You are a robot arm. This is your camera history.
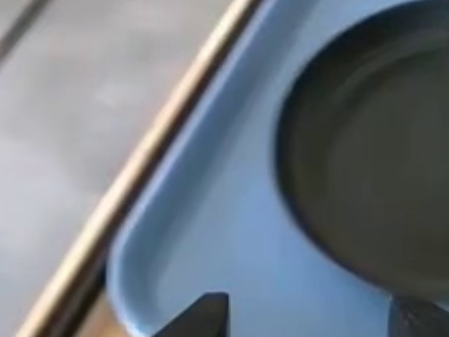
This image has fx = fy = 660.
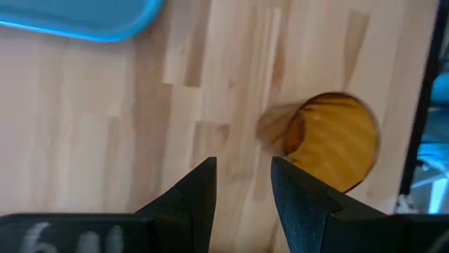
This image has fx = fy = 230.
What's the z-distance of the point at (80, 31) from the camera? Depth: 23.9 cm.
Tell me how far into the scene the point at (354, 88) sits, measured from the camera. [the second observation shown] The point at (354, 88) sits about 32.0 cm away.
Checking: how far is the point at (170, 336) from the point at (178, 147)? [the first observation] I'd say 43.6 cm.
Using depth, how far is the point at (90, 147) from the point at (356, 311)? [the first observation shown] Roughly 144.5 cm.
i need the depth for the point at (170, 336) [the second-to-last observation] It's roughly 8.6 cm from the lens.
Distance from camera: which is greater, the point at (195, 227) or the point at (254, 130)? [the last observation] The point at (254, 130) is the more distant one.
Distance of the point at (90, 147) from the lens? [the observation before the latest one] Depth: 180.0 cm.
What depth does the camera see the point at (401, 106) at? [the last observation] Close to 33.7 cm.
